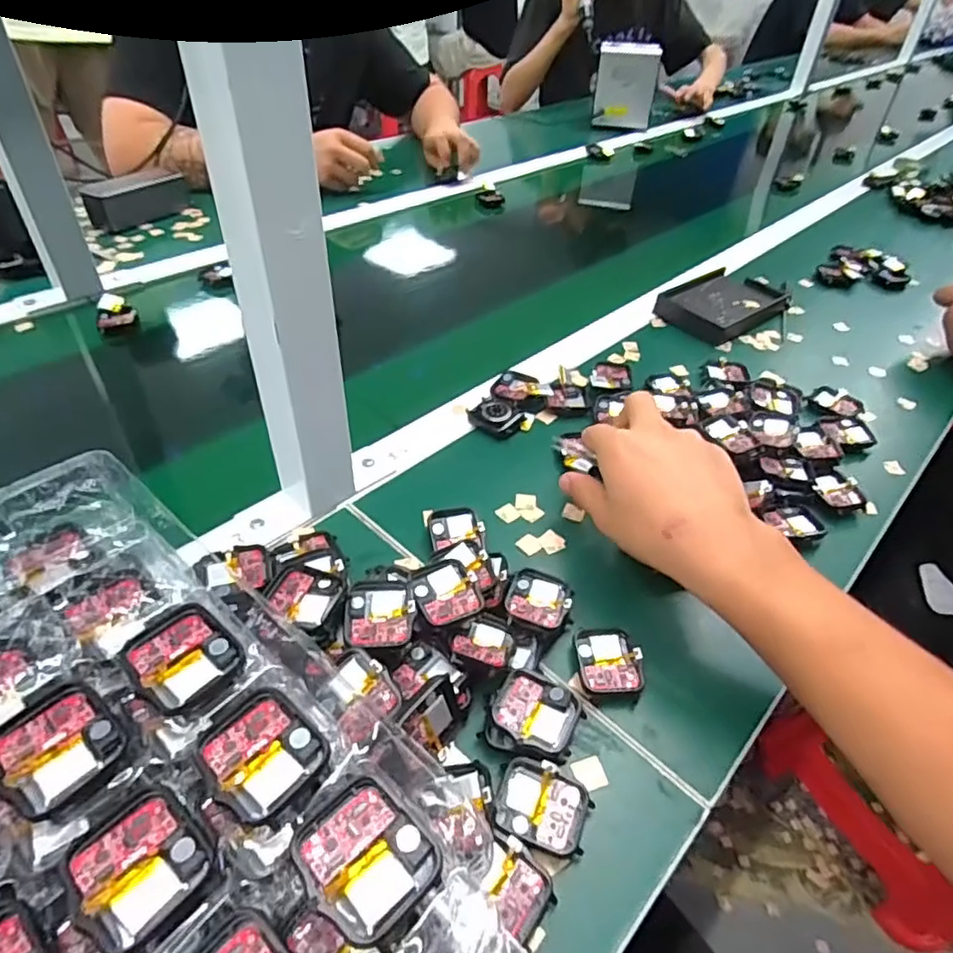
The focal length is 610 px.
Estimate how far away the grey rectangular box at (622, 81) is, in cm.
133.9
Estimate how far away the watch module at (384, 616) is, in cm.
34.2
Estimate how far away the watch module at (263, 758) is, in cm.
22.7
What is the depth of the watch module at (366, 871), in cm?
20.1
